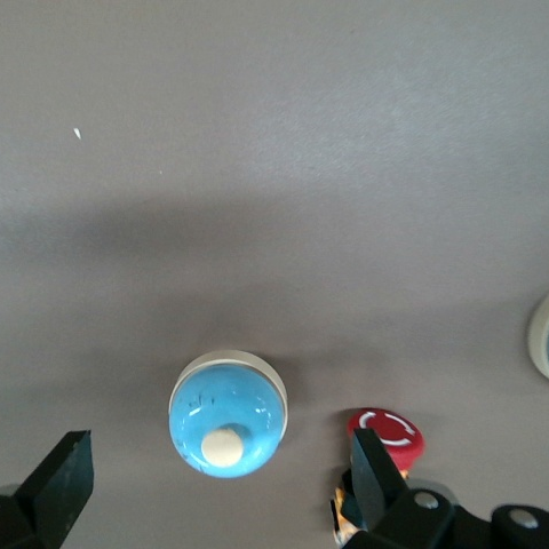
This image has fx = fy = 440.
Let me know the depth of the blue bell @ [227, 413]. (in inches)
I'd say 8 in.
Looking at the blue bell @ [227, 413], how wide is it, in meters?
Probably around 0.06 m.
